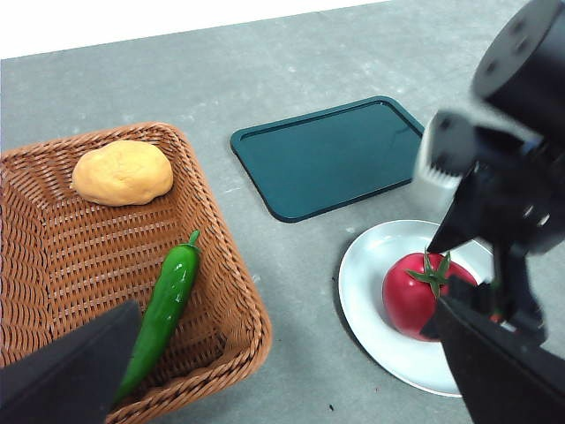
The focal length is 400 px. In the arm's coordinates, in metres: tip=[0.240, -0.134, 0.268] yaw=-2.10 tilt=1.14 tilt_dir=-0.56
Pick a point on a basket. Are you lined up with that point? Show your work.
Basket: pixel (238, 301)
Spot straight below the gripper: below the picture
Gap right in the picture ≈ -0.031 m
Gap up in the picture ≈ 0.114 m
Picture right, in the arm's axes = (cos(yaw), sin(yaw)) = (cos(-2.10), sin(-2.10)) = (-0.505, -0.863)
Picture up, in the arm's axes = (-sin(yaw), cos(yaw)) = (0.863, -0.505)
Move = gap right * picture right + gap up * picture up = -0.031 * (-0.505, -0.863) + 0.114 * (0.863, -0.505) = (0.114, -0.031) m
Goal = tip + move = (0.240, -0.134) + (0.114, -0.031) = (0.354, -0.165) m
Length of the move = sqrt(0.114^2 + (-0.031)^2) = 0.118 m
Lined up (within 0.02 m)? 0.118 >= 0.02, so no
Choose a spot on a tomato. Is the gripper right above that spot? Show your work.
Tomato: pixel (415, 296)
Spot straight below the gripper: below the picture
Gap right in the picture ≈ 0.119 m
Gap up in the picture ≈ 0.125 m
Picture right, in the arm's axes = (cos(yaw), sin(yaw)) = (cos(-2.10), sin(-2.10)) = (-0.505, -0.863)
Picture up, in the arm's axes = (-sin(yaw), cos(yaw)) = (0.863, -0.505)
Move = gap right * picture right + gap up * picture up = 0.119 * (-0.505, -0.863) + 0.125 * (0.863, -0.505) = (0.048, -0.166) m
Goal = tip + move = (0.240, -0.134) + (0.048, -0.166) = (0.288, -0.300) m
Length of the move = sqrt(0.048^2 + (-0.166)^2) = 0.173 m
Lined up (within 0.02 m)? 0.173 >= 0.02, so no
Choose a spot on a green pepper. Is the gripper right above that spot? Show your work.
Green pepper: pixel (163, 305)
Spot straight below the gripper: below the picture
Gap right in the picture ≈ -0.095 m
Gap up in the picture ≈ 0.116 m
Picture right, in the arm's axes = (cos(yaw), sin(yaw)) = (cos(-2.10), sin(-2.10)) = (-0.505, -0.863)
Picture up, in the arm's axes = (-sin(yaw), cos(yaw)) = (0.863, -0.505)
Move = gap right * picture right + gap up * picture up = -0.095 * (-0.505, -0.863) + 0.116 * (0.863, -0.505) = (0.148, 0.023) m
Goal = tip + move = (0.240, -0.134) + (0.148, 0.023) = (0.388, -0.111) m
Length of the move = sqrt(0.148^2 + 0.023^2) = 0.150 m
Lined up (within 0.02 m)? 0.150 >= 0.02, so no
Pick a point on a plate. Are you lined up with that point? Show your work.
Plate: pixel (362, 283)
Spot straight below the gripper: below the picture
Gap right in the picture ≈ 0.088 m
Gap up in the picture ≈ 0.170 m
Picture right, in the arm's axes = (cos(yaw), sin(yaw)) = (cos(-2.10), sin(-2.10)) = (-0.505, -0.863)
Picture up, in the arm's axes = (-sin(yaw), cos(yaw)) = (0.863, -0.505)
Move = gap right * picture right + gap up * picture up = 0.088 * (-0.505, -0.863) + 0.170 * (0.863, -0.505) = (0.102, -0.162) m
Goal = tip + move = (0.240, -0.134) + (0.102, -0.162) = (0.342, -0.296) m
Length of the move = sqrt(0.102^2 + (-0.162)^2) = 0.191 m
Lined up (within 0.02 m)? 0.191 >= 0.02, so no
